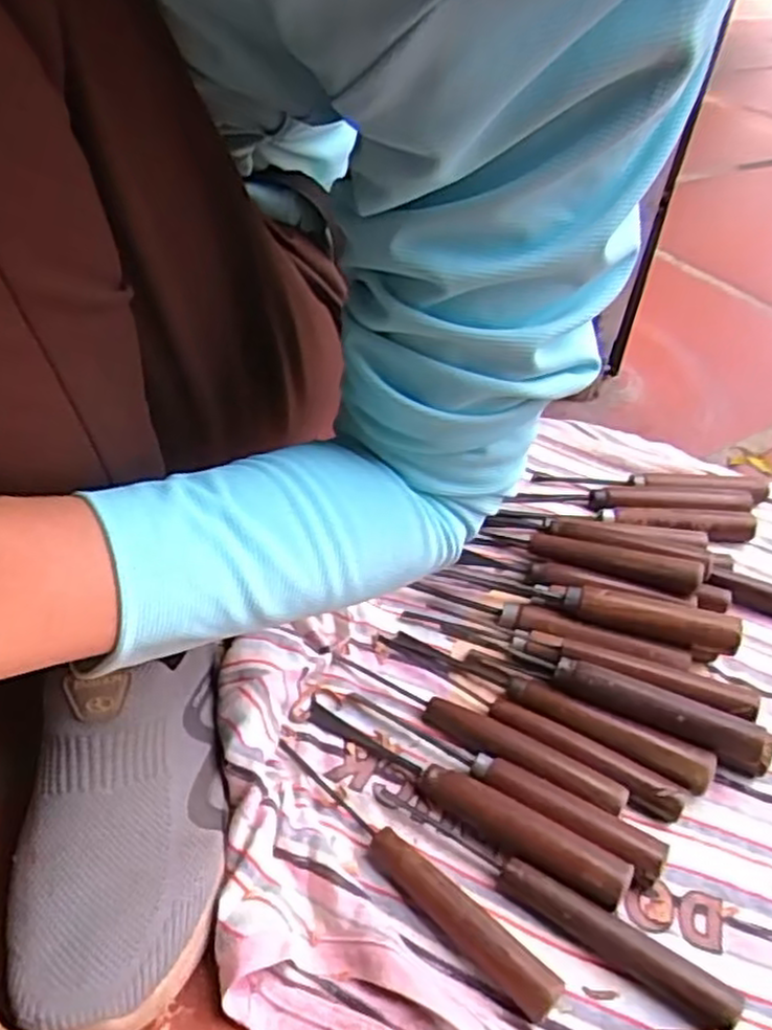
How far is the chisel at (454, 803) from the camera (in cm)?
37.7
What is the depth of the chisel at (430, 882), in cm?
35.5
